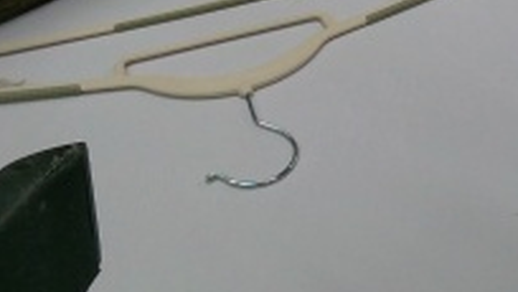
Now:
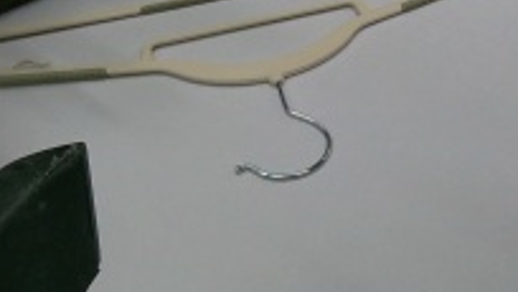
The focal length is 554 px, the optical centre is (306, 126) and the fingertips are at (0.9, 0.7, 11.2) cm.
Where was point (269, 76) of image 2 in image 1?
[238, 89]
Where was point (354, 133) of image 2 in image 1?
[323, 141]
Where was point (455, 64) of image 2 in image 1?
[417, 73]
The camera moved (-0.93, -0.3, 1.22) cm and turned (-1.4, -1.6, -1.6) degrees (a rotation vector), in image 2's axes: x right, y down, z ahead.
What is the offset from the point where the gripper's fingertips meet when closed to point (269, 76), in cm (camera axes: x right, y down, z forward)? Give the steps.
In image 1: (238, 89)
Lens distortion: small
Corrected for the turn = (238, 89) rotated by (1.4, 1.6, 1.6) degrees = (255, 74)
Disparity in x = 255 - 269 = -14 px
Pixels from centre = 255 - 306 = -51 px
Depth = (focal length * move right - pixels from centre * move ahead) / disparity = (554 * (-0.93) - (-51) * 1.22) / (-14) = (-515.22 - (-62.22)) / (-14) = -453 / (-14) = 32.4 cm
Right of the camera = (x - centre x) * depth / focal length = (269 - 306) * 32.4 / 554 = -2.2 cm
Down from the camera = (y - centre y) * depth / focal length = (76 - 126) * 32.4 / 554 = -2.9 cm
From the fingertips = (right, down, depth) - fingertips = (-2.2, -2.9, 32.4) - (0.9, 0.7, 11.2) = (-3.1, -3.6, 21.2) cm
If I closed now, would that point be between the fingertips? no
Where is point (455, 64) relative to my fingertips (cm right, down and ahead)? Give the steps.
In image 1: (417, 73)
Lens distortion: small
Corrected for the turn = (417, 73) rotated by (1.4, 1.6, 1.6) degrees = (435, 62)
Disparity in x = 435 - 455 = -20 px
Pixels from centre = 435 - 306 = 129 px
Depth = (focal length * move right - pixels from centre * move ahead) / disparity = (554 * (-0.93) - 129 * 1.22) / (-20) = (-515.22 - 157.38) / (-20) = -672.6 / (-20) = 33.6 cm
Right of the camera = (x - centre x) * depth / focal length = (455 - 306) * 33.6 / 554 = 9.0 cm
Down from the camera = (y - centre y) * depth / focal length = (64 - 126) * 33.6 / 554 = -3.8 cm
From the fingertips = (right, down, depth) - fingertips = (9.0, -3.8, 33.6) - (0.9, 0.7, 11.2) = (8.1, -4.5, 22.4) cm
If I closed now, would that point be between the fingertips? no
